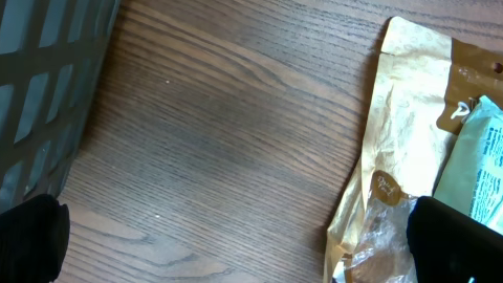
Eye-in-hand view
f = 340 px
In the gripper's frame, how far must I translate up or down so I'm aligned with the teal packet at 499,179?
down: 55 millimeters
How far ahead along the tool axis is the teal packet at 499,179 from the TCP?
80 millimeters
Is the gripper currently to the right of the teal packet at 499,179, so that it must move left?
nope
